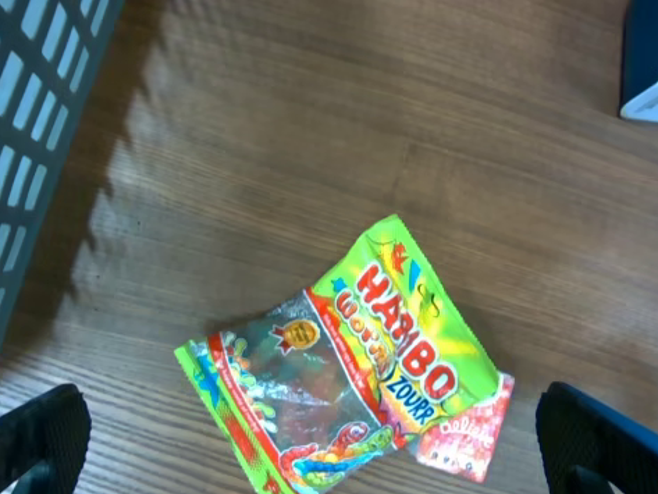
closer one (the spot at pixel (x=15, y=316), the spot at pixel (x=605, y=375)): spot at pixel (x=15, y=316)
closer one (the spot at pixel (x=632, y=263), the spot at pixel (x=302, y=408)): spot at pixel (x=302, y=408)
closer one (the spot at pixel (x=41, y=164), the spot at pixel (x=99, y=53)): spot at pixel (x=41, y=164)
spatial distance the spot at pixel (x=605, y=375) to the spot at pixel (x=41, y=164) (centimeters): 42
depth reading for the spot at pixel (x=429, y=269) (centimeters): 29
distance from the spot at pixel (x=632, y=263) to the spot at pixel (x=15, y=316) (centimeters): 46
